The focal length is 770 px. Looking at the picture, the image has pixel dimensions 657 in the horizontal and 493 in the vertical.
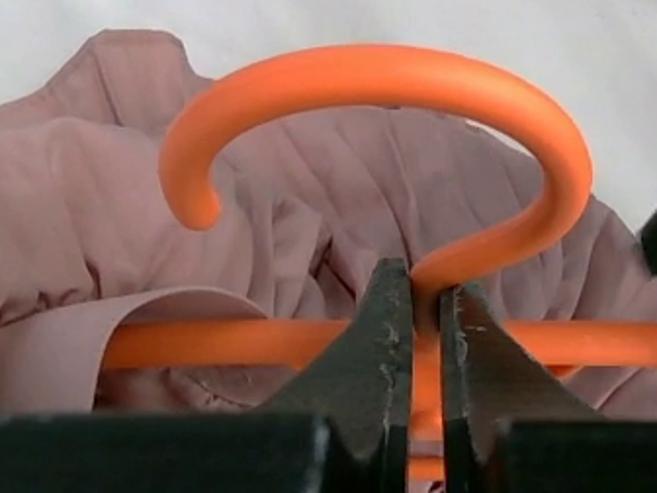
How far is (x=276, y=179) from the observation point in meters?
0.35

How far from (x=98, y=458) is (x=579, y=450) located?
0.070 feet

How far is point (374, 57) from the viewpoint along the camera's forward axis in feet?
0.29

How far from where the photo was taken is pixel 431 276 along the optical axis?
0.13m

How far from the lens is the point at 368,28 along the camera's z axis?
419 mm

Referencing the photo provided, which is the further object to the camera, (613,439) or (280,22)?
(280,22)

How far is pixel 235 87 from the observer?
0.10 m

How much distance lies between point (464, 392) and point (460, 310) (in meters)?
0.03

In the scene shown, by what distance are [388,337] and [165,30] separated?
1.018ft

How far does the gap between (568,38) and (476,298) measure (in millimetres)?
391

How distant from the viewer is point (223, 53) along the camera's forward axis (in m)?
0.38

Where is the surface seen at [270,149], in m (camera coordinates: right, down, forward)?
(-0.025, -0.045, 0.351)

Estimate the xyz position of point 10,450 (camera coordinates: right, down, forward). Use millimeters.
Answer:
(-14, 9, 37)

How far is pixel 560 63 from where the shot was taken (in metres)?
0.45

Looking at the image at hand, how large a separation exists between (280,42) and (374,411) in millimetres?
340

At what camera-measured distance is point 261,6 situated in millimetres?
403

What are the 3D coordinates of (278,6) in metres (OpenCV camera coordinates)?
(-0.026, -0.129, 0.406)

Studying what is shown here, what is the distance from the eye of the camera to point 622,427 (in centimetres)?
3.4

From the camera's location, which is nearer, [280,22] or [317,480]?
[317,480]

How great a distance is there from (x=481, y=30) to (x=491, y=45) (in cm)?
1.2
